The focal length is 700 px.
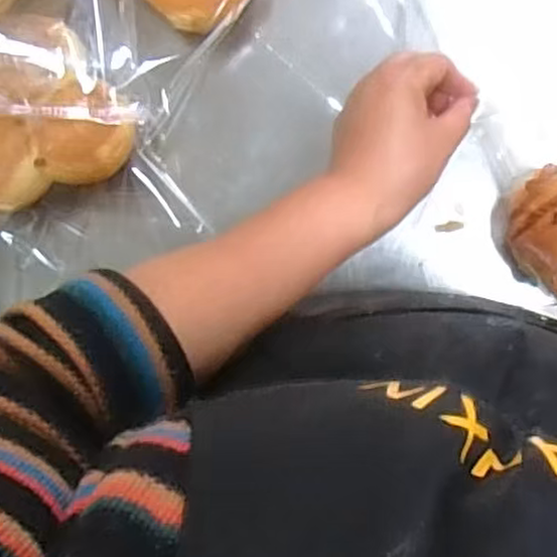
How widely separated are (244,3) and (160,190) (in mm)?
156

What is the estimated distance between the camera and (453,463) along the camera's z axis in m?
0.197

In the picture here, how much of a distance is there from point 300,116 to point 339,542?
40.3cm

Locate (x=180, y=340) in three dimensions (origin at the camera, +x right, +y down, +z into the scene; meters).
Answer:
(-0.044, 0.028, 0.329)

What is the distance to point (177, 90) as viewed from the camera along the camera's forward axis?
0.556 m

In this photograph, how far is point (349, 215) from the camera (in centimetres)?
37.0

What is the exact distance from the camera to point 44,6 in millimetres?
542

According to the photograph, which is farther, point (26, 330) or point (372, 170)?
point (372, 170)

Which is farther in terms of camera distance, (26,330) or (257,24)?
(257,24)

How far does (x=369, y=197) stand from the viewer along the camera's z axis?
1.221 feet

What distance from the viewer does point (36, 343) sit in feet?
0.980

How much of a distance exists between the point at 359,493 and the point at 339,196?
20.9 centimetres

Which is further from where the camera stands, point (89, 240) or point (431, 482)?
point (89, 240)

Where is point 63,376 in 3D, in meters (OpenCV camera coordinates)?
(-0.086, 0.039, 0.296)

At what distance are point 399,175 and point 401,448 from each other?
8.18 inches

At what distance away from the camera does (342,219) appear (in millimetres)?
369

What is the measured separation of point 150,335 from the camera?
12.50 inches

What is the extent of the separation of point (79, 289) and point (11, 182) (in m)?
0.230

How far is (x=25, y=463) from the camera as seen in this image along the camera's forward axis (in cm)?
25.2

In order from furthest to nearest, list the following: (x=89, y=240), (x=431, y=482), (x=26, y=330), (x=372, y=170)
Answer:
(x=89, y=240) → (x=372, y=170) → (x=26, y=330) → (x=431, y=482)

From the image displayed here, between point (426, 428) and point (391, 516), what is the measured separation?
0.116ft

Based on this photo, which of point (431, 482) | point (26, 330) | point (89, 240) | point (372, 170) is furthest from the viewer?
point (89, 240)

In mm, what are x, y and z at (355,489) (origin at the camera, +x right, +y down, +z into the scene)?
(20, 55, 188)
